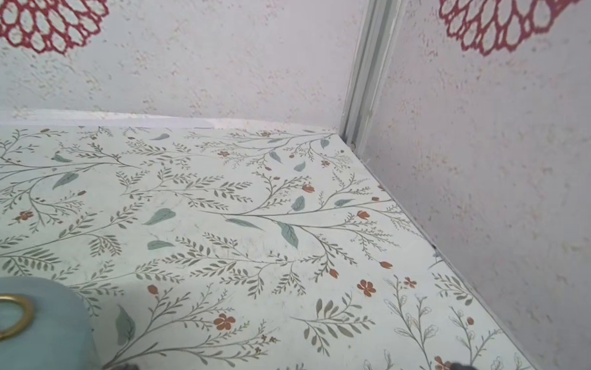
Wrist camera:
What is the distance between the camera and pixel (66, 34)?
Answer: Approximately 0.436 meters.
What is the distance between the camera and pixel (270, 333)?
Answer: Approximately 0.244 meters.
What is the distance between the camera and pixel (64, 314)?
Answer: Approximately 0.138 meters.
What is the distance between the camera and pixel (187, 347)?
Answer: Approximately 0.225 meters.
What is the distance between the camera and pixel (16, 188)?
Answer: Approximately 0.331 meters.
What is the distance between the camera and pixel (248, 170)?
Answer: Approximately 0.433 meters.
